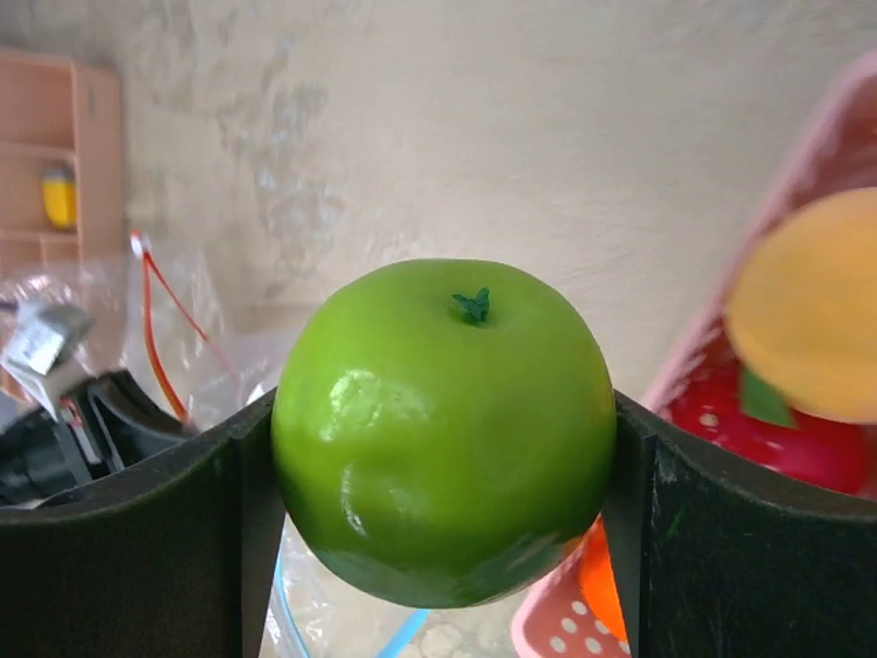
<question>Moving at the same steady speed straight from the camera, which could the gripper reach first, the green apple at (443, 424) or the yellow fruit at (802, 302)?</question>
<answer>The green apple.</answer>
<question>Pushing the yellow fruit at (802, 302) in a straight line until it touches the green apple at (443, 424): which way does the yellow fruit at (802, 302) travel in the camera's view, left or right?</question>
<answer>Left.</answer>
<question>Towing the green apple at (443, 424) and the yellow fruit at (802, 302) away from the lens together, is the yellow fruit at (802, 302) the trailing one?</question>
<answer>No.</answer>
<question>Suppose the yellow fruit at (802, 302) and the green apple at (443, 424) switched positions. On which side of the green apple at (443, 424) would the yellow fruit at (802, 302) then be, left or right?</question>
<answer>Left.</answer>
